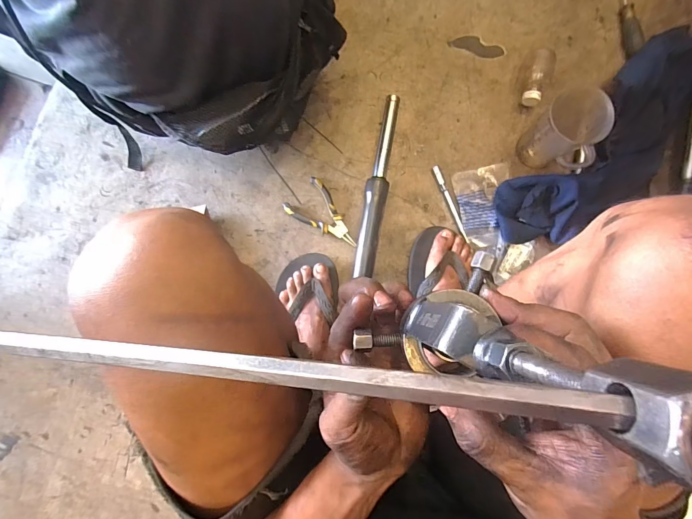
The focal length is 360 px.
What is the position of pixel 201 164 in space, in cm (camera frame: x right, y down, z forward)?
(-27.2, -17.9, 66.8)

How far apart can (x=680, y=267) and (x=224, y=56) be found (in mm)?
472

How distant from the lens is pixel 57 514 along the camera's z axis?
0.644 metres

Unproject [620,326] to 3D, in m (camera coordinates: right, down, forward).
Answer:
(0.148, 0.036, 0.192)

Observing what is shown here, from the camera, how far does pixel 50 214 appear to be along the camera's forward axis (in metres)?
0.654

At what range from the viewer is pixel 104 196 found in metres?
0.666

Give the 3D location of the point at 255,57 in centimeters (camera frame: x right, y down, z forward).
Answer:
(-11.5, -25.7, 45.1)

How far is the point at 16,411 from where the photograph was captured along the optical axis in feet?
2.140

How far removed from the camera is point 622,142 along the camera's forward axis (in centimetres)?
63.8

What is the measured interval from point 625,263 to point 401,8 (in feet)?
2.346

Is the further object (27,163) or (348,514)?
(27,163)

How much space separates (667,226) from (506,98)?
595 mm

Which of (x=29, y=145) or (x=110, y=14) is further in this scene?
(x=29, y=145)

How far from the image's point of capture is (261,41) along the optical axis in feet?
1.447

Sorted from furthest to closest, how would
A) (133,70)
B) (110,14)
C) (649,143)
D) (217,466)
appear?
1. (649,143)
2. (133,70)
3. (110,14)
4. (217,466)

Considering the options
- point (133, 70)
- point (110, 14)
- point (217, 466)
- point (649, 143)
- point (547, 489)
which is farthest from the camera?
point (649, 143)

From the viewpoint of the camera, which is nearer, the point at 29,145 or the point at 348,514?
the point at 348,514

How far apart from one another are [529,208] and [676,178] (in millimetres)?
301

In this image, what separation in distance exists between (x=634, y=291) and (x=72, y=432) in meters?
0.851

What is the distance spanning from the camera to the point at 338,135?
26.41 inches

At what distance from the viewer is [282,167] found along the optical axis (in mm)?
667

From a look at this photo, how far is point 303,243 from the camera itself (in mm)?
657

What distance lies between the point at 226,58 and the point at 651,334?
0.483 meters
